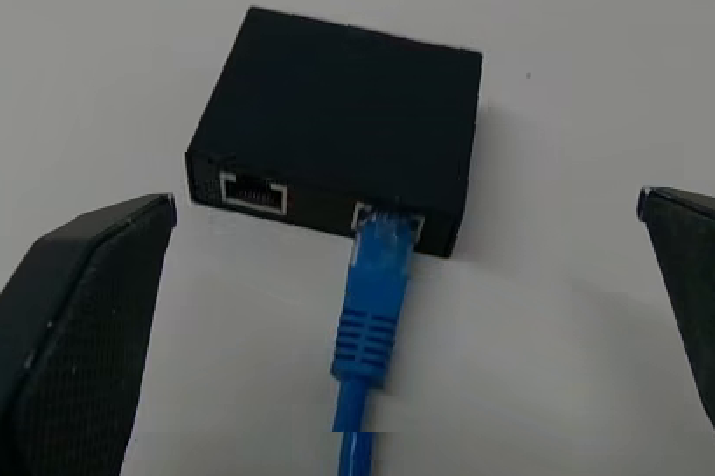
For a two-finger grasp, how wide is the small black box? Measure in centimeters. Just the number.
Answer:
5.6
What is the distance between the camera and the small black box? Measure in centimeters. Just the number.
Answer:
14.7
